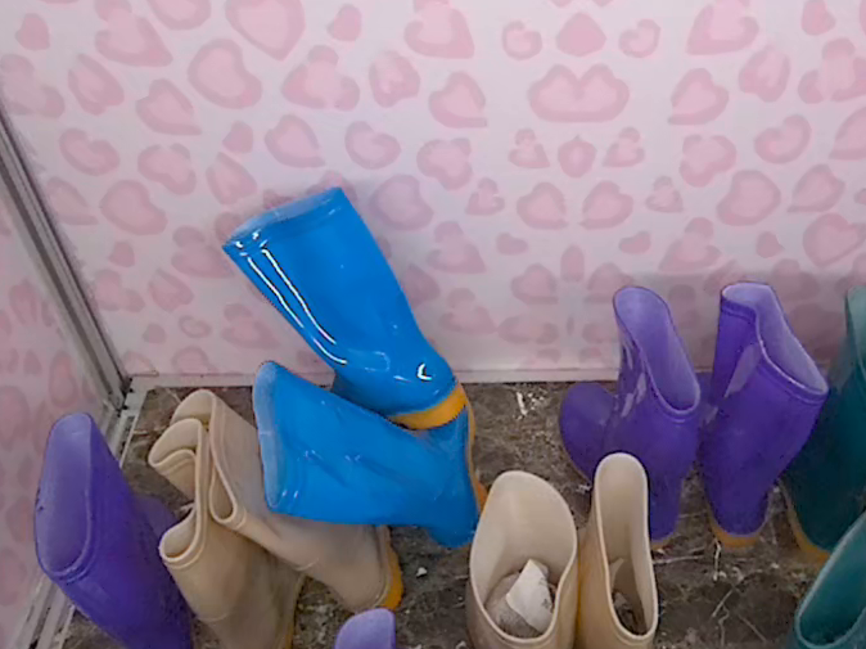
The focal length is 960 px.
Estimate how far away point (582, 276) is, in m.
1.156
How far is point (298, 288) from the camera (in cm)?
100.7
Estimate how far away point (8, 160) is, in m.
0.994
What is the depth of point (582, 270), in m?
1.146
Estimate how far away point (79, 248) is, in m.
1.130
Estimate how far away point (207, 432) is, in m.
0.832
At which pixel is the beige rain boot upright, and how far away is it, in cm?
(616, 621), 70.3 cm
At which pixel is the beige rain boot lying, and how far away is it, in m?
(526, 540), 0.834 m
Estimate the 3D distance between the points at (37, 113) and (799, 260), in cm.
85.2
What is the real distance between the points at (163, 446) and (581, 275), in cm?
54.6
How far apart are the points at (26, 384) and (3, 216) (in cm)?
18.6
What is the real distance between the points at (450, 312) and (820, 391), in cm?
51.7
